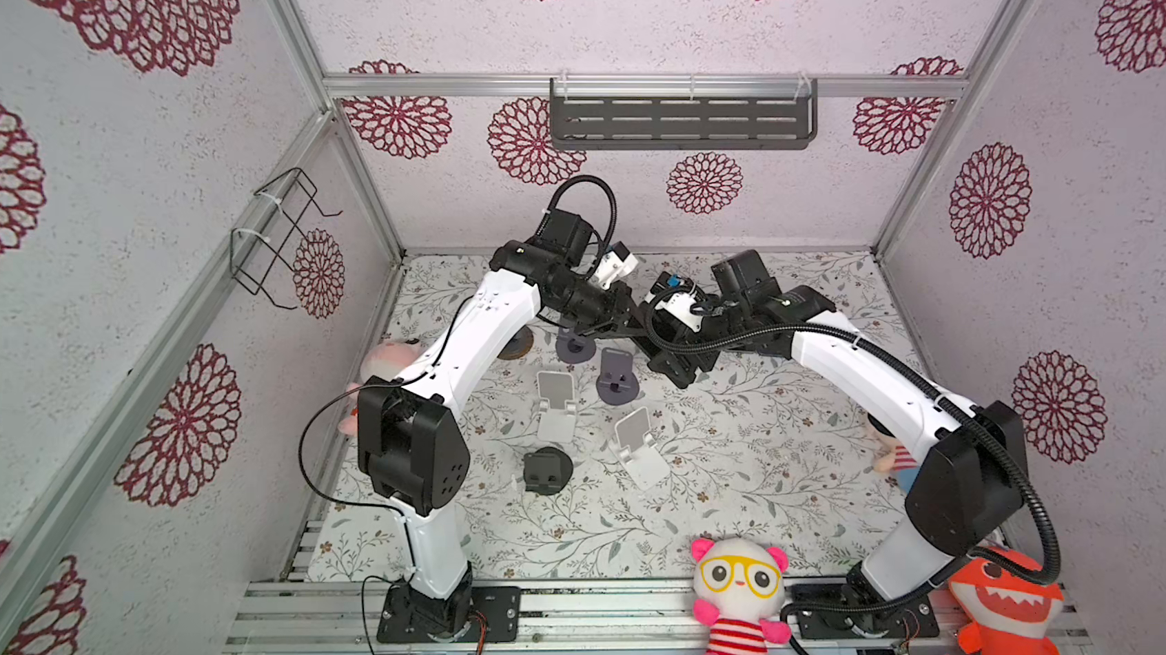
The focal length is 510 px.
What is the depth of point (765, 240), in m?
1.272
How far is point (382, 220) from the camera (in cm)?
118.3
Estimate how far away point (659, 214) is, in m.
1.217
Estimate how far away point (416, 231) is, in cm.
124.0
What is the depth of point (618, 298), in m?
0.709
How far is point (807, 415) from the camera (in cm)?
96.6
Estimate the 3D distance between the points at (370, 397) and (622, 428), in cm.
43.8
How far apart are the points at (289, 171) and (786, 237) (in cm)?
105.4
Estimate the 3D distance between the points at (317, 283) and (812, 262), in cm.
106.6
